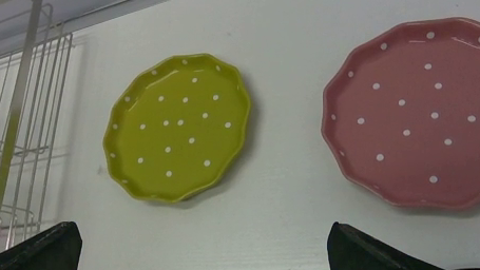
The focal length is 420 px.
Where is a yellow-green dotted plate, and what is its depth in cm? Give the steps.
Location: (177, 124)
Opposite edges: (130, 194), (223, 62)
Apparent span = √((223 − 130)² + (194 − 62)²) = 161 px
Real span ≈ 19.1 cm
Distance = focal length × real span ÷ apparent span = 420 × 19.1 ÷ 161 = 49.8 cm
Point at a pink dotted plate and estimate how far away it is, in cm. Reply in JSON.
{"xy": [433, 117], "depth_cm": 38.6}
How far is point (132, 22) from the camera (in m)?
0.618
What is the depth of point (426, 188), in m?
0.367
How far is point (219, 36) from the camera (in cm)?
53.8
